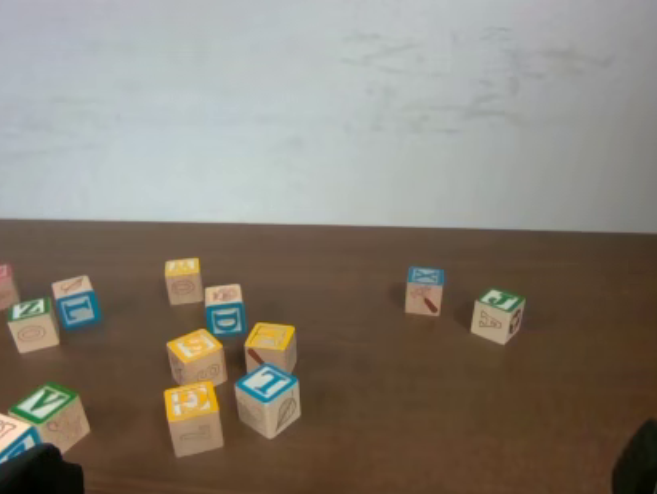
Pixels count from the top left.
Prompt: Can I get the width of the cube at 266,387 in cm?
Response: 5

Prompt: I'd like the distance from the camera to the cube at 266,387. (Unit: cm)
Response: 33

